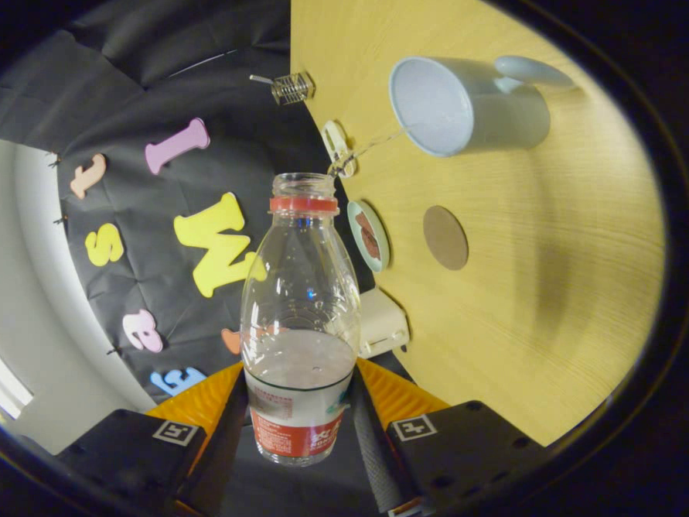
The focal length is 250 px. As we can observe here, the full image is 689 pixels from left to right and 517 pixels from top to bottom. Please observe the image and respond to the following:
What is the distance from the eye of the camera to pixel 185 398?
7.7cm

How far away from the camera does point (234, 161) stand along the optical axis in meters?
0.76

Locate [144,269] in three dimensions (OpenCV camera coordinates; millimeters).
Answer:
(-827, 52, 823)

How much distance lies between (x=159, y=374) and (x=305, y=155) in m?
1.37

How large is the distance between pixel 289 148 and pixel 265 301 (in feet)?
2.69

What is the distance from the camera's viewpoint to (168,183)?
0.76 meters

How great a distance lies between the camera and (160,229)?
0.80m

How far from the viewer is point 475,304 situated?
1.045ft

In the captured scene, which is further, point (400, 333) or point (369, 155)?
point (400, 333)

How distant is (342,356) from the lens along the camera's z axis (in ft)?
0.33

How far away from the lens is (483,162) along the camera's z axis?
21.6 cm

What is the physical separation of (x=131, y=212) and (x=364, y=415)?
116.0 cm

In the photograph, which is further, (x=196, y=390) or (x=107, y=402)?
(x=107, y=402)

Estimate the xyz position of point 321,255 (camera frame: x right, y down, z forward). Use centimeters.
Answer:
(-0.9, -0.1, 9.8)

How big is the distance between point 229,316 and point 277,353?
2.977ft

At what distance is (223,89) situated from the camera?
27.03 inches

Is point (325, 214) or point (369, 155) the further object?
point (369, 155)
